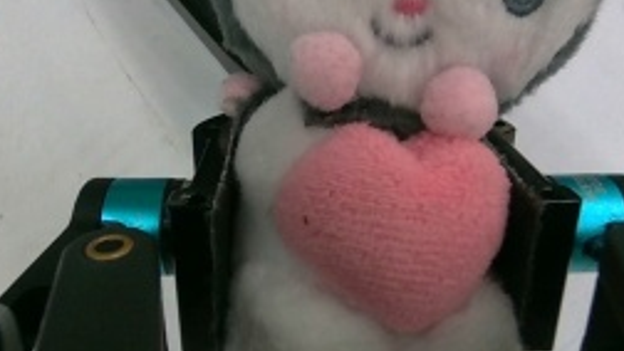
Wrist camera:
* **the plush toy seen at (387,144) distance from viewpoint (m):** 0.075
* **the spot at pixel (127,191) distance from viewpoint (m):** 0.085
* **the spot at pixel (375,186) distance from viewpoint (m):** 0.072
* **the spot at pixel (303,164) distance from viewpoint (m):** 0.076
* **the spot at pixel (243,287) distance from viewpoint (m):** 0.083
